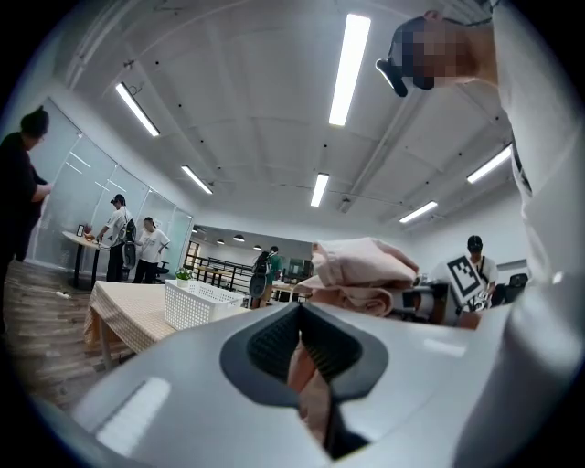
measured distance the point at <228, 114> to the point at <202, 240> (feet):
17.7
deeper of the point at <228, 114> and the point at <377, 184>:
point at <377, 184>
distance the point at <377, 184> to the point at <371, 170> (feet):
1.7
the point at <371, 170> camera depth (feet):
9.0
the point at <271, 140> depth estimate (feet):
8.8
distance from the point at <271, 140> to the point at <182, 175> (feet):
10.1
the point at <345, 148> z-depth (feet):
8.3
